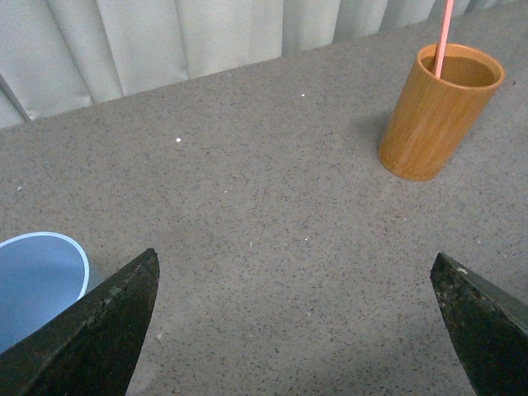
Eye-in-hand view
| the blue cup at column 46, row 271 from gripper fingertips | 223 millimeters. |
